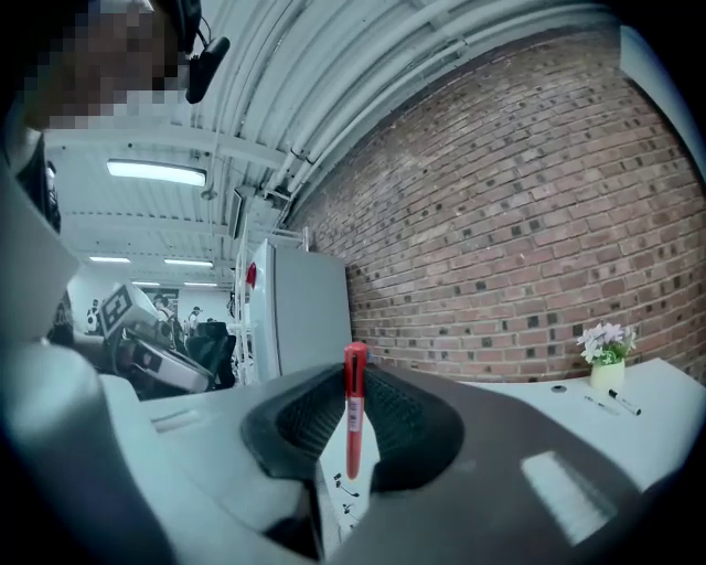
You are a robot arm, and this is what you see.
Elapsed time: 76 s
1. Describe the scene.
A robot gripper holds a red pen upright above a white table in a room with a brick wall and a white ceiling with exposed pipes. On the right side of the table, pale flowers stand in a small pot with pens lying nearby. In the background on the left are a tall pale cabinet-like unit, ceiling lights and some people.
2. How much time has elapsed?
76 seconds have elapsed.
3. Please give distance of the red pen at pixel (355,407) from pixel (261,211). Use m. Leave out the unit.
2.61
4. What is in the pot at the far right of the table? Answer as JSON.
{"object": "flowers"}
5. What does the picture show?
A wide-angle view past a dark gripper holding a pen over a white table, with a brick wall behind.
